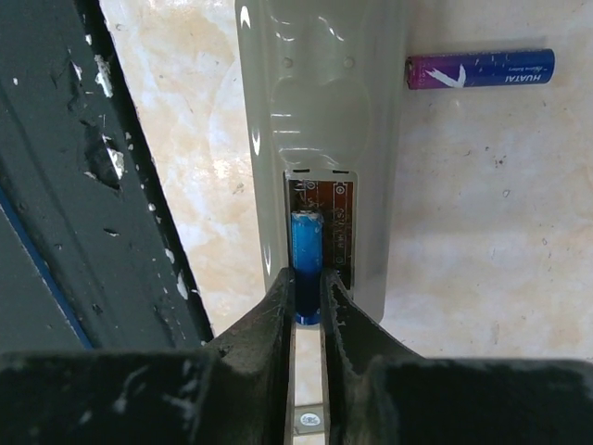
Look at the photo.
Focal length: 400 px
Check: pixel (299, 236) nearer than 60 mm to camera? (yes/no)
no
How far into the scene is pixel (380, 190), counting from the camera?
133 mm
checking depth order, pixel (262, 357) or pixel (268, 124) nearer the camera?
pixel (262, 357)
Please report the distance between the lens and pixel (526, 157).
138 mm
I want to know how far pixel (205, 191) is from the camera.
163 mm
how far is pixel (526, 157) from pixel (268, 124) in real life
92 mm
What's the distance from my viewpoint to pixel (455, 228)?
156 mm
